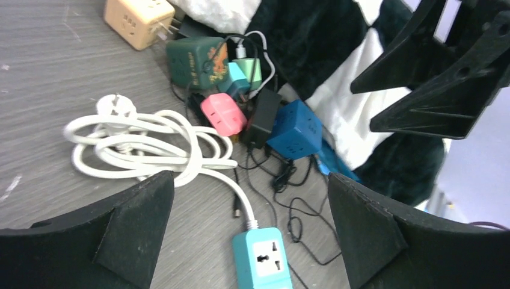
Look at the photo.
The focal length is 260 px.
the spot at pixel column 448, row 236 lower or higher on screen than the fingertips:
lower
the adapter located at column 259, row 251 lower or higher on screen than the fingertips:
lower
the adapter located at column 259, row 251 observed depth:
277 mm
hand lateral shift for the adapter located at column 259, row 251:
7 mm right
